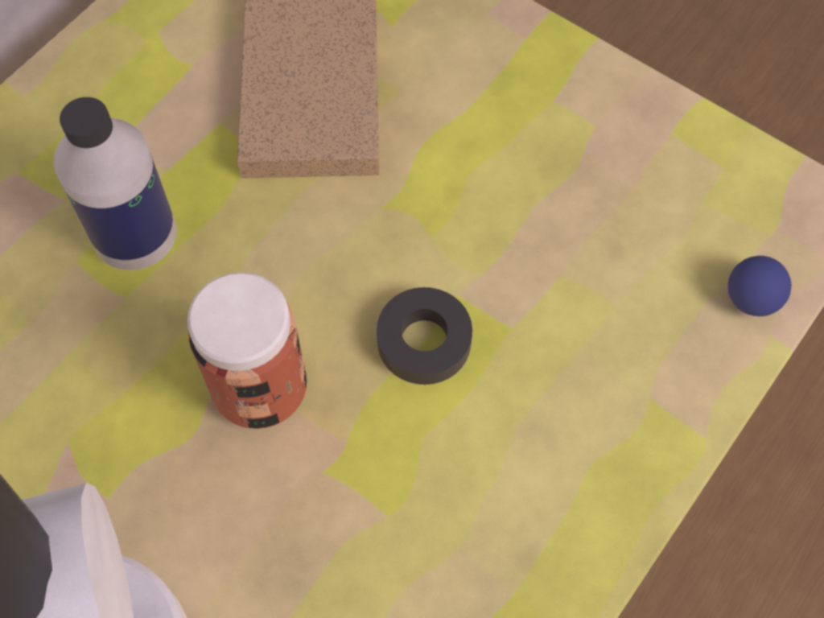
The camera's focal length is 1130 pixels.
**Question:** Pixel <774, 125> is how far from the camera? Report lengths in cm.
**Answer:** 190.6

**Question:** Report the depth value at the ball at <760, 286>. Report lengths in cm.
**Answer:** 76.9

**Question:** Work out how far the bottle at <113, 186> is from the camera's viewpoint. Report lengths in cm.
**Answer:** 72.7

**Question:** How far back from the lens is the box at <309, 89>? Report lengths in cm.
**Answer:** 86.0

**Question:** Depth of the jar at <248, 349> from the viewer? Report lengths in cm.
**Answer:** 66.7

**Question:** What's the straight distance from the jar at <248, 349> over to the bottle at <113, 186>? Report lengths in cm.
**Answer:** 15.2

